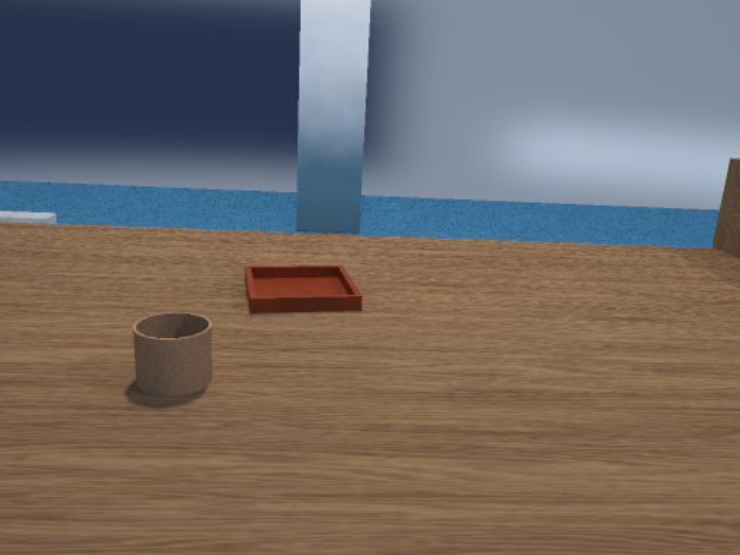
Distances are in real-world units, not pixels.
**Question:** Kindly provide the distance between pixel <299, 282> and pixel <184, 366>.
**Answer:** ~29.9 cm

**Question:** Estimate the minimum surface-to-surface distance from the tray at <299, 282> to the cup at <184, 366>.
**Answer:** ~13.5 cm

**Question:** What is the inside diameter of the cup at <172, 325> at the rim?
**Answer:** ~5.6 cm

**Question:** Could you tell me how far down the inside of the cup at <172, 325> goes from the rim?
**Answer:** ~4.3 cm

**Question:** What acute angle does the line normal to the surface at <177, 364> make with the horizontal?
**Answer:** ~0°

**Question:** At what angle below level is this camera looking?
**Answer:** ~17°

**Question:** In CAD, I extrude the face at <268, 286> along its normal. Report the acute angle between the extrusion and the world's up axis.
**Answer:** ~0°

